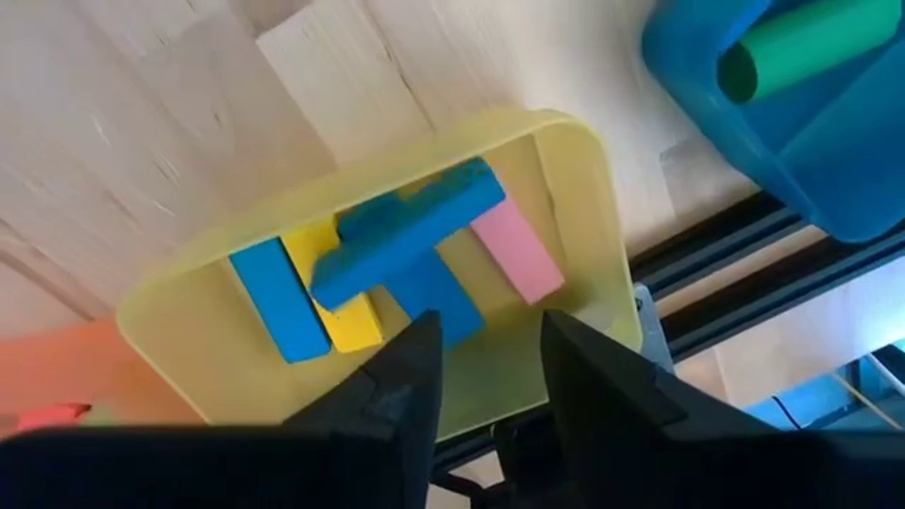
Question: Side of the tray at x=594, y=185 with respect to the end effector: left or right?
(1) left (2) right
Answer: 2

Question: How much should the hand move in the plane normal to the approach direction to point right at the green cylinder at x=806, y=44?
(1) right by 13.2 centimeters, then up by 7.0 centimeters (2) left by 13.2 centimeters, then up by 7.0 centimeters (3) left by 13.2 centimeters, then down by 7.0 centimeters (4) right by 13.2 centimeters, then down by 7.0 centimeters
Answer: 1

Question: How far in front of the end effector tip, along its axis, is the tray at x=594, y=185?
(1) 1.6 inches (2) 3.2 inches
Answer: 2

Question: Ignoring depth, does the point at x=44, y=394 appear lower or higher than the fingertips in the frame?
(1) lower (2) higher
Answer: 1

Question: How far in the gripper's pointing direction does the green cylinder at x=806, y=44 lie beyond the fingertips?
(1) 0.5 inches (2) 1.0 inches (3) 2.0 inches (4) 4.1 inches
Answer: 4

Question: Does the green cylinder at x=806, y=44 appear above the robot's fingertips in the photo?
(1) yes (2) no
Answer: 1

